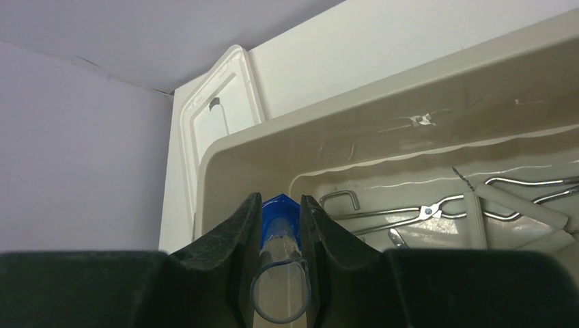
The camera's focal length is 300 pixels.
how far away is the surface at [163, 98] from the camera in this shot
27.5 inches

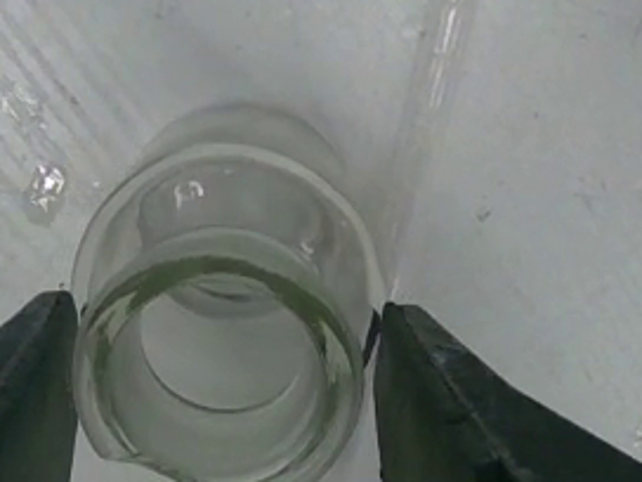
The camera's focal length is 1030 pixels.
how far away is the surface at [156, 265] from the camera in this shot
5.3 inches

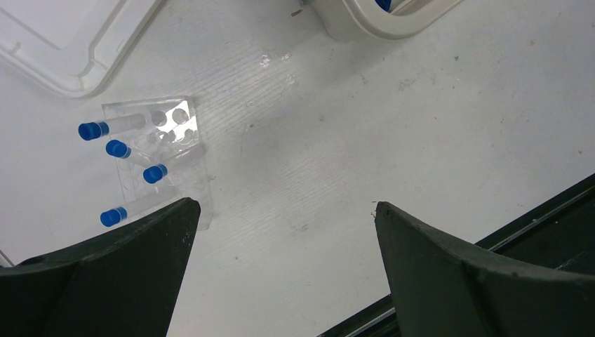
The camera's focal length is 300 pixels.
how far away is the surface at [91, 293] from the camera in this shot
2.9 inches

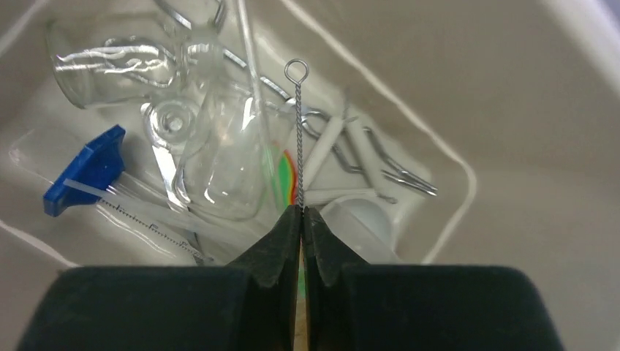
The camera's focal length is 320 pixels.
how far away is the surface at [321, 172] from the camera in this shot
8.8 inches

